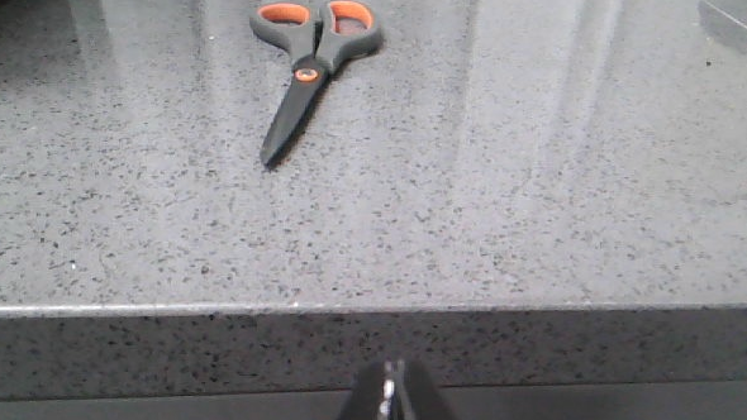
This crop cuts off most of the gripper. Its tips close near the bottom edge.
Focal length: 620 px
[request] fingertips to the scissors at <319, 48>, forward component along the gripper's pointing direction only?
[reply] ~25.5 centimeters
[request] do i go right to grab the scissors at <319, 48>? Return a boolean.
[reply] False
